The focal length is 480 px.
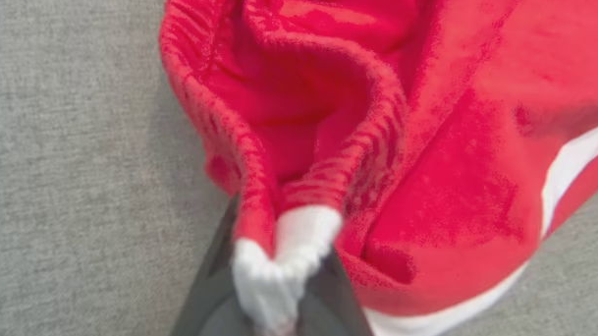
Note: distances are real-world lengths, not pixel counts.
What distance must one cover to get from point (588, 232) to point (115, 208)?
0.161m

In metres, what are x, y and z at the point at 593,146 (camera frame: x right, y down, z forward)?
(0.103, -0.008, 0.174)

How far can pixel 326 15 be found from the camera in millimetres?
149

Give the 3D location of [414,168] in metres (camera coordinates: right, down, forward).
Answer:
(0.031, 0.000, 0.131)

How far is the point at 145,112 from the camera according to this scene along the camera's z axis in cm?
14.3

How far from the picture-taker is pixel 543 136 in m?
0.149

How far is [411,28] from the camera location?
6.15 inches

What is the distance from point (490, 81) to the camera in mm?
146

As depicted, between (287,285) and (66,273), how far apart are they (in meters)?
0.075

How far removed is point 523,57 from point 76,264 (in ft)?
0.479

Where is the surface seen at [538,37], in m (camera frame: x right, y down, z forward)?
(0.077, -0.042, 0.160)

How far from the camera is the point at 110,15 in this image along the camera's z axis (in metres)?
0.154

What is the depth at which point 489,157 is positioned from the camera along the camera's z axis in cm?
13.5

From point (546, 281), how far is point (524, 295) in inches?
0.41

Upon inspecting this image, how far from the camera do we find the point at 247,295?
0.239 ft

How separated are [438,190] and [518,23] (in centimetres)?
7.0

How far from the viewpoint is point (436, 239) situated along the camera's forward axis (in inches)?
4.96
